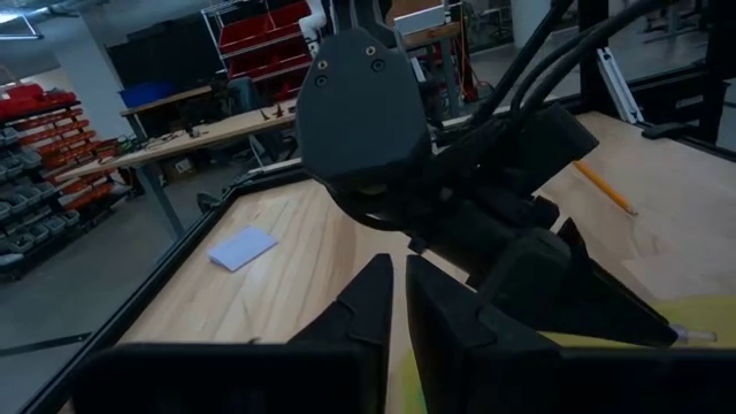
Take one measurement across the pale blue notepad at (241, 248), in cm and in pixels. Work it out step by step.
True size ≈ 8.3 cm
Edges: (218, 262), (266, 233)
Apparent size = √((266 - 218)² + (262 - 233)²) = 56 px
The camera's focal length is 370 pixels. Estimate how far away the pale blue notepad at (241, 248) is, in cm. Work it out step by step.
Depth = focal length × true size / apparent size = 370 × 8.3 / 56 = 54.8 cm
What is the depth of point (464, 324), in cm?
6.6
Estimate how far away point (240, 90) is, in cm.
329.8
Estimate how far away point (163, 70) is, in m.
4.597
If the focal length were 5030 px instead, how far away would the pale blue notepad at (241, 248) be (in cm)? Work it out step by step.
Depth = focal length × true size / apparent size = 5030 × 8.3 / 56 = 745.5 cm
